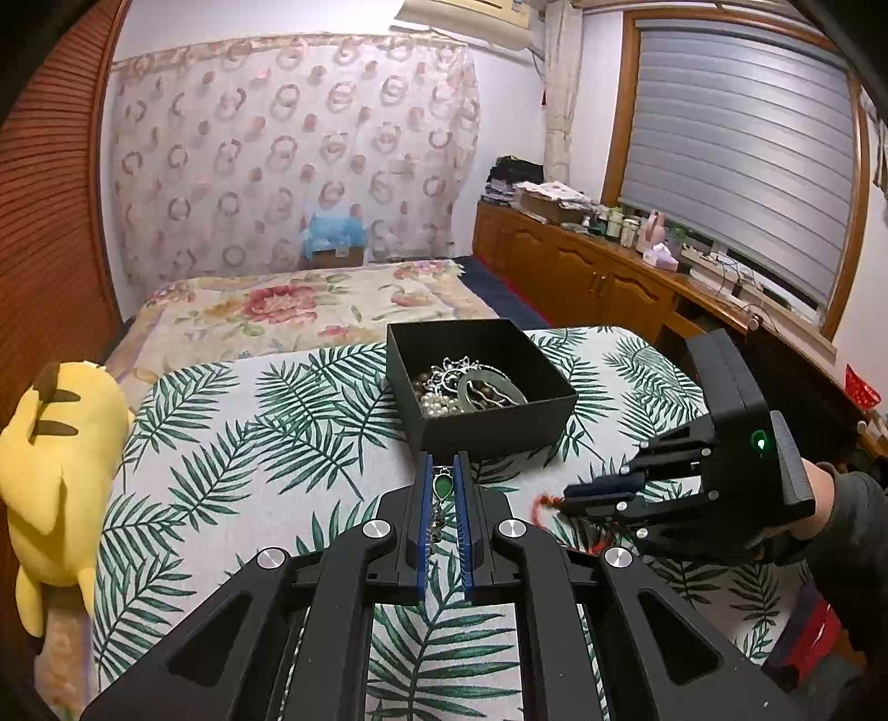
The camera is 20 cm above the work surface.
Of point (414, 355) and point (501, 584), point (414, 355) is lower.
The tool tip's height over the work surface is 10 cm.
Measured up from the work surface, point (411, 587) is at 13 cm.
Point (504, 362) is 2 cm above the work surface.
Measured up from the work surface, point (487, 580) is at 13 cm.
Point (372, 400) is 0 cm above the work surface.
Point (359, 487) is 0 cm above the work surface.
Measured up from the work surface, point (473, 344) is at 3 cm.
